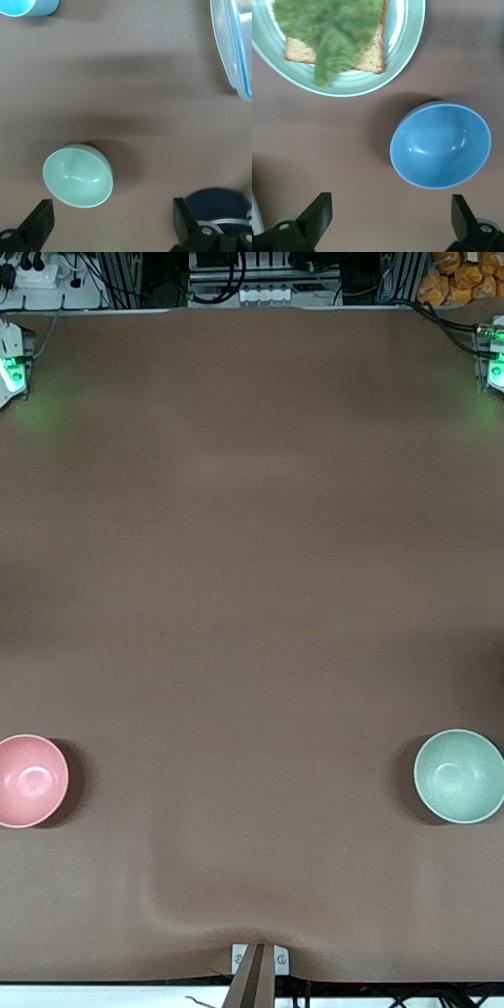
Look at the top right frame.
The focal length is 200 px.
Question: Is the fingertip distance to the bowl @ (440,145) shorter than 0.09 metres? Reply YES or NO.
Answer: NO

